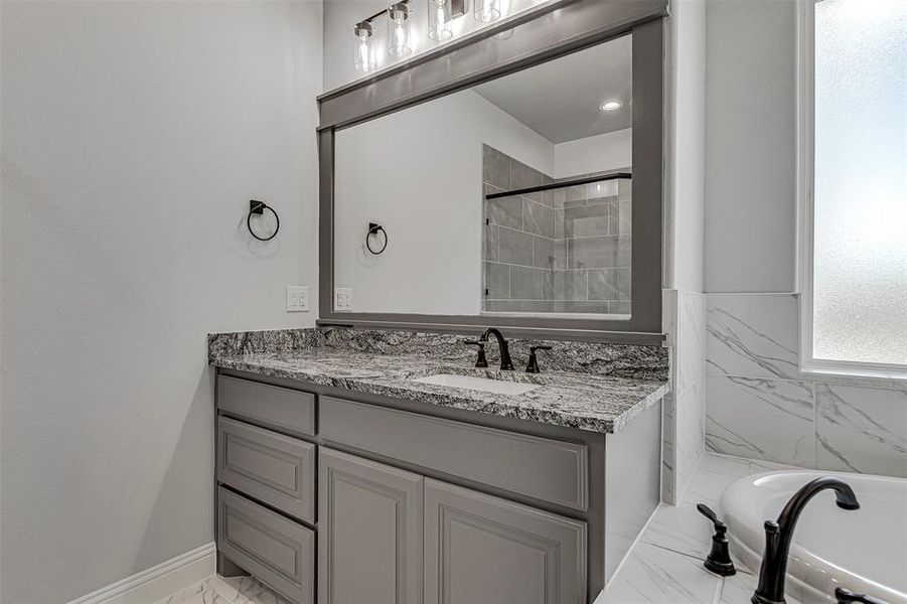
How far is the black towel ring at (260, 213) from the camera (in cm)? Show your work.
Edges: (262, 201), (262, 242)
Real size ≈ 17.7 cm
Size in the image = 242 - 201 = 41 px
Focal length ≈ 470 px
Distance = focal length × real size / size in the image = 470 × 17.7 / 41 = 202.9 cm
